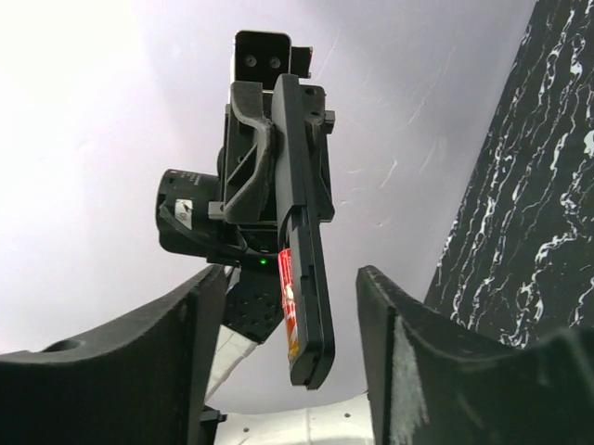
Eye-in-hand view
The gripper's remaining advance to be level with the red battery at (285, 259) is 0.4 inches.
